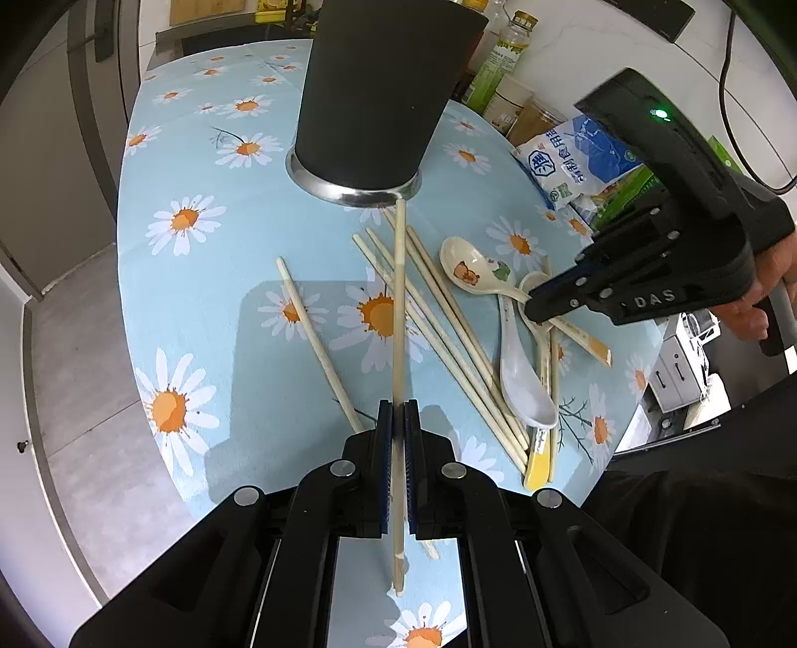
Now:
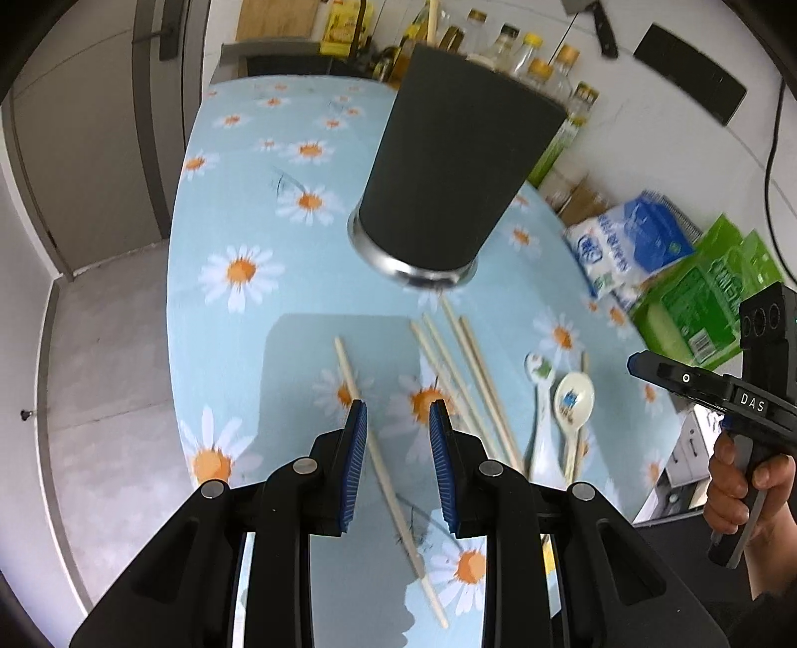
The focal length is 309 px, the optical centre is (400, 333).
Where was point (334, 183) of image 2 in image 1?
[272, 129]
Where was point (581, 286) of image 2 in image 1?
[536, 199]
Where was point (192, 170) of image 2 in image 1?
[134, 146]
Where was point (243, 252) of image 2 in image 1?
[186, 203]
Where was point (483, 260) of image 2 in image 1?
[428, 176]
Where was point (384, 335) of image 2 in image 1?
[327, 252]
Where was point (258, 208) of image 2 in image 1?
[199, 162]
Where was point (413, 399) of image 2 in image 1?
[362, 308]
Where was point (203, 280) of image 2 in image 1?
[150, 235]
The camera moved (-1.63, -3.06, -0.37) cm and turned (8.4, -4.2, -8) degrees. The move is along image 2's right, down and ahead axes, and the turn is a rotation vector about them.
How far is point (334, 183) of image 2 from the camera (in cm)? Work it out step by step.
Match in image 1: (272, 129)
Lens distortion: too large to triangulate
Depth ~ 27.6 cm
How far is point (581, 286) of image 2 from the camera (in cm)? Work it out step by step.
Match in image 1: (536, 199)
Lens distortion: too large to triangulate
Depth ~ 31.8 cm
